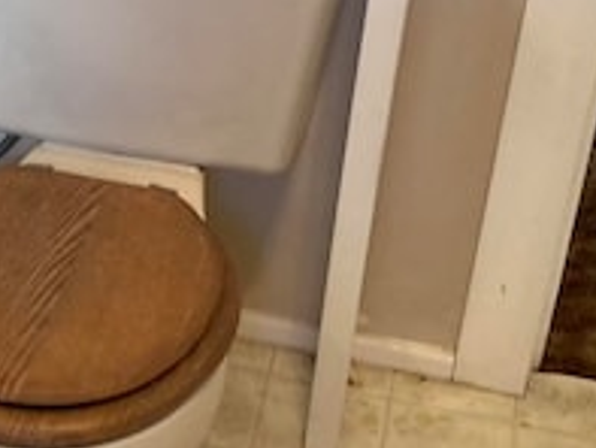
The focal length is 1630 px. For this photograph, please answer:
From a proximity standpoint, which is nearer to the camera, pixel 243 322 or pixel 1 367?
pixel 1 367

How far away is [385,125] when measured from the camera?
1.81 m

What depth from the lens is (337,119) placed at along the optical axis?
1.99 metres

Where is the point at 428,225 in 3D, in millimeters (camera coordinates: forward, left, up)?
(2055, -156, -1)

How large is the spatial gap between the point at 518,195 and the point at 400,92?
0.61 ft

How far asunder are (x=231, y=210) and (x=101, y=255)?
0.48 metres

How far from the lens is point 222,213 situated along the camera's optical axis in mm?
2094

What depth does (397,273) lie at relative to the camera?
6.93ft

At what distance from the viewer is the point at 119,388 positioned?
4.86 ft

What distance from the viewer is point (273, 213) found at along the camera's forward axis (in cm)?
208

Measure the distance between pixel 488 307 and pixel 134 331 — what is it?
2.24 ft

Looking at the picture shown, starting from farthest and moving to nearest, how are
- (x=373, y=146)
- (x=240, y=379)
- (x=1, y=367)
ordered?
1. (x=240, y=379)
2. (x=373, y=146)
3. (x=1, y=367)

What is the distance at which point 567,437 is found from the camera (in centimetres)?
212

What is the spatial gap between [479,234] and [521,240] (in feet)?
0.16

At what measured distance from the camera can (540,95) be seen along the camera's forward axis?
191 centimetres

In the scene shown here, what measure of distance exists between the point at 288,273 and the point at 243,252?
0.21 ft

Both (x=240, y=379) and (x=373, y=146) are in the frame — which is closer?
(x=373, y=146)

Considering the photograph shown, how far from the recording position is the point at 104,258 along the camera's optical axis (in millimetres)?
1620

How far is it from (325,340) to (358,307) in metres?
0.09

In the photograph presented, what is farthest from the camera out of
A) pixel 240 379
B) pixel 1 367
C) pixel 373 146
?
pixel 240 379

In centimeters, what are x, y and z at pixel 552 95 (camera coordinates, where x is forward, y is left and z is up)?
(191, -28, 15)

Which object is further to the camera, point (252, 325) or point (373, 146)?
point (252, 325)

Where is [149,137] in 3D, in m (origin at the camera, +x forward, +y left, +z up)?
(1.82, 0.16, 0.10)
